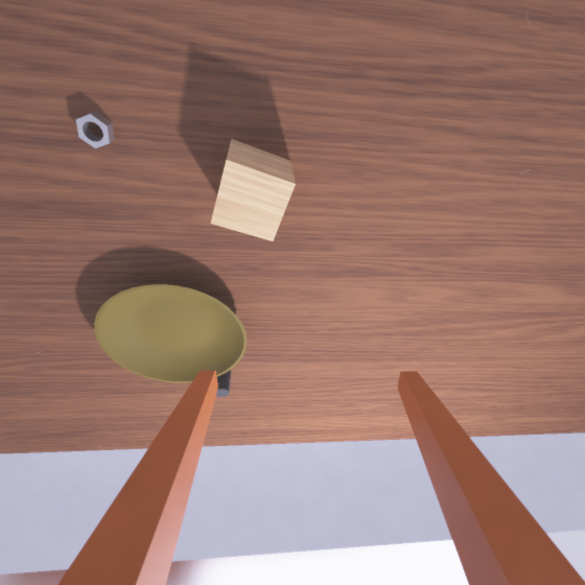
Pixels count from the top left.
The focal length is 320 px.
### How far ahead of your fingertips is the nut, counting only the way the gripper faces?
0.155 m

### What's the forward offset of the cap from the fingertips along the tool axis?
0.203 m

### distance from fingertips to the bowl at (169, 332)?
0.274 m

